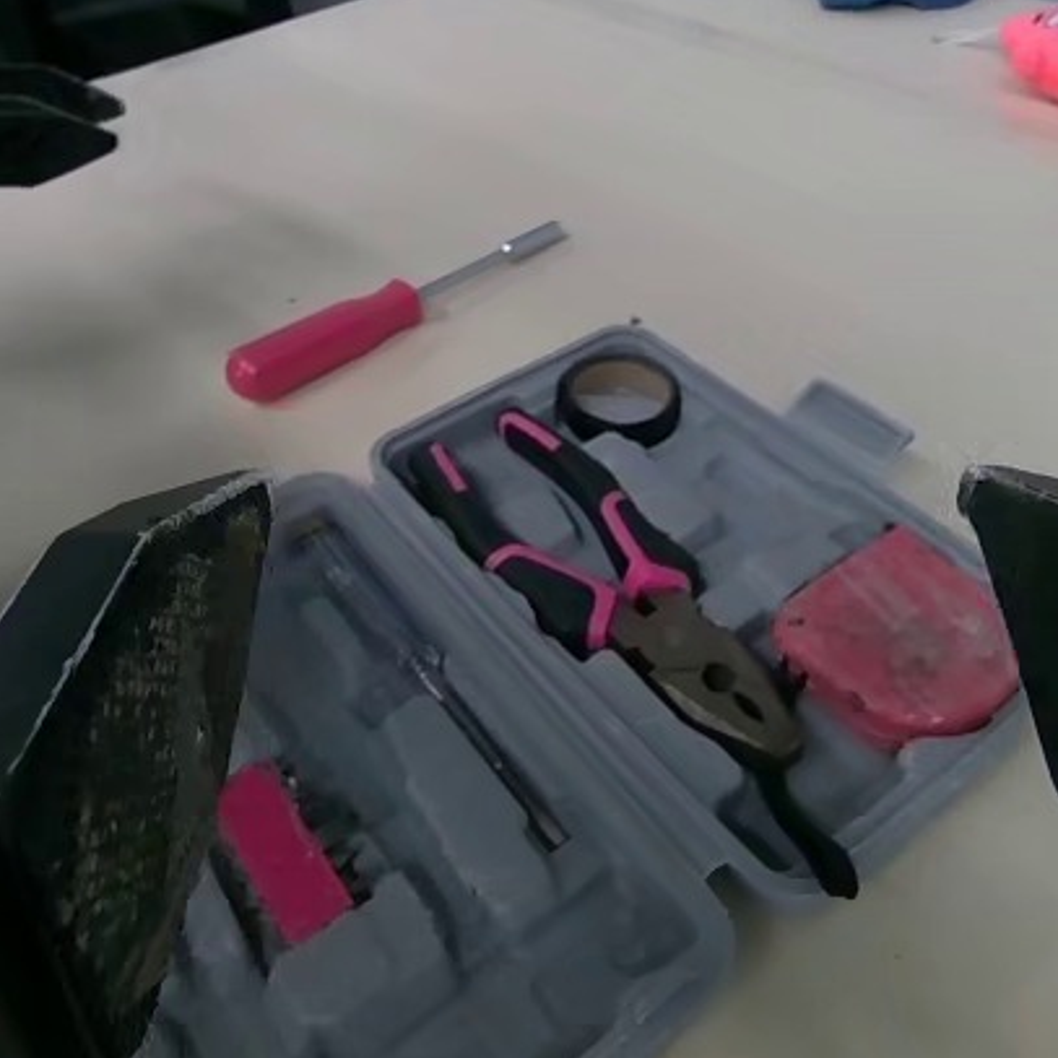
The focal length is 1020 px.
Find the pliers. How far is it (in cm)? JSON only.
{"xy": [643, 617], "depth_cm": 27.9}
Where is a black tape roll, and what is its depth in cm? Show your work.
Position in the image: (604, 375)
Opposite edges: (557, 400), (679, 400)
Apparent size = 679 − 557 = 122 px
True size ≈ 4.3 cm
Distance from the camera = focal length × true size ÷ apparent size = 1020 × 4.3 ÷ 122 = 36.0 cm
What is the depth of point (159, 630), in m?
0.072
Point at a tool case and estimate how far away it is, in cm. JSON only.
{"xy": [495, 947], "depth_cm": 22.2}
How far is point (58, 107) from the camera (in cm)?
36.8
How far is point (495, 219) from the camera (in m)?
0.503
